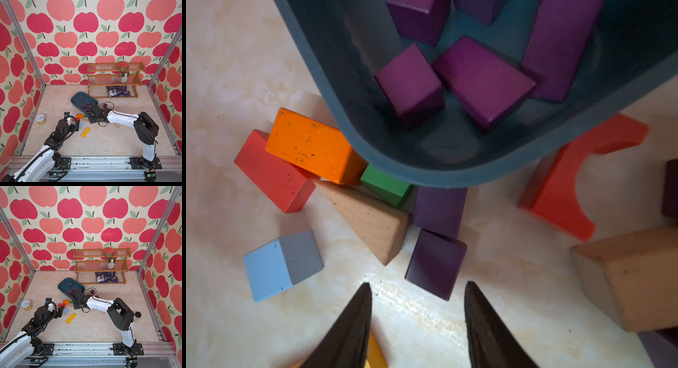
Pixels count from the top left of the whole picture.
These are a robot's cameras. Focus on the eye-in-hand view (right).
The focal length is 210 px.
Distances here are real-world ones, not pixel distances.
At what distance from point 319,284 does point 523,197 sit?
5.98 inches

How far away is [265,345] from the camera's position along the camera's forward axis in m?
0.151

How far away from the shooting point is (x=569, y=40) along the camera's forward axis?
12.0 centimetres

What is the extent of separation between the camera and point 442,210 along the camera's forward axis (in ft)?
0.413

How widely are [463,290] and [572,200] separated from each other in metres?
0.079

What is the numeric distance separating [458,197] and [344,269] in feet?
0.314

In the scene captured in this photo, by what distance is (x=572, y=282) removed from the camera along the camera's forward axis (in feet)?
0.423

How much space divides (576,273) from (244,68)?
287mm

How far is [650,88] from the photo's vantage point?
0.069 metres

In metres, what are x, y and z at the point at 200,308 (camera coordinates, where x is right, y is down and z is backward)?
(-0.192, 0.097, -0.159)

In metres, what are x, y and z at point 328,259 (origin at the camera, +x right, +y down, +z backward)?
(-0.076, 0.052, -0.147)

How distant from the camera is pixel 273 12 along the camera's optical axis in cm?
16.3

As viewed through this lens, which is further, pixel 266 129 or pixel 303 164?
pixel 266 129

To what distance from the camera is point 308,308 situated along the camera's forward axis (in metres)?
0.148

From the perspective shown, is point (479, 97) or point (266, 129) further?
point (266, 129)

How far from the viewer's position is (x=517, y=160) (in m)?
0.072

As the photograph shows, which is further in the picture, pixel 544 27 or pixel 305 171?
pixel 305 171

